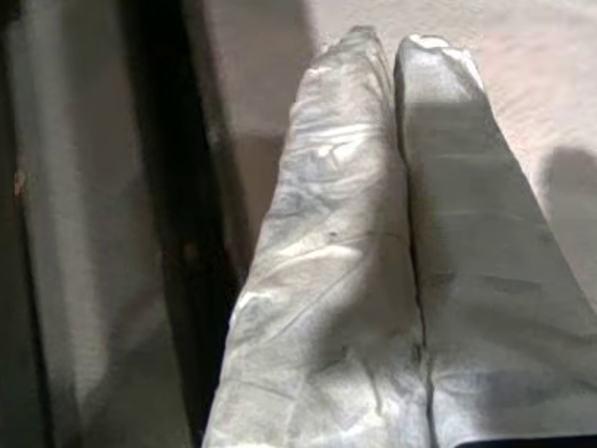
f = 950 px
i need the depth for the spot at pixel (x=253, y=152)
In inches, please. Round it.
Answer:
It's 18 in away.
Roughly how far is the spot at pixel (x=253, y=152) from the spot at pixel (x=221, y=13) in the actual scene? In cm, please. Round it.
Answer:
Looks like 8 cm.
